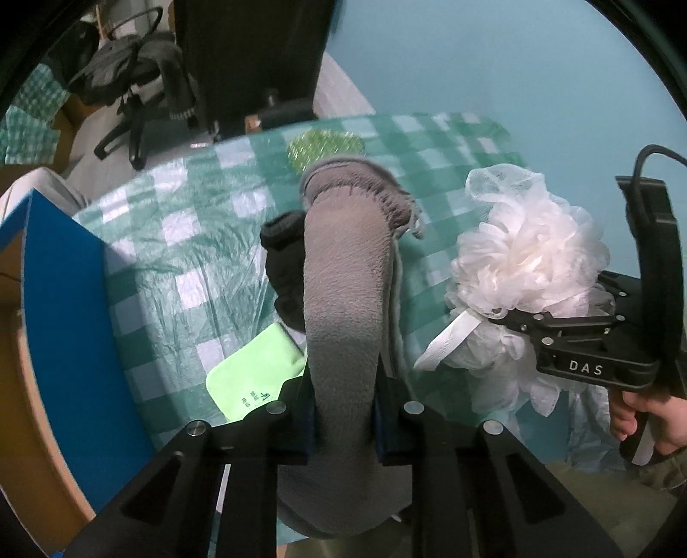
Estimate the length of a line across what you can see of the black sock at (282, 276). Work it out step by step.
Real span ~ 8.3 cm
Edges: (282, 320), (283, 213)
Span in pixels = sqrt((283 - 282)**2 + (320 - 213)**2) = 107 px
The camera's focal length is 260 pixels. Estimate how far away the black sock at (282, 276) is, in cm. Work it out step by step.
Depth = focal length * real span / span in pixels = 260 * 8.3 / 107 = 20.2 cm
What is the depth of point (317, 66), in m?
0.756
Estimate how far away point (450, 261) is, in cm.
25.9
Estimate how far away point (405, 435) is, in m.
0.068
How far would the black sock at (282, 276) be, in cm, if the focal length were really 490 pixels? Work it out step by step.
Depth = focal length * real span / span in pixels = 490 * 8.3 / 107 = 38.0 cm
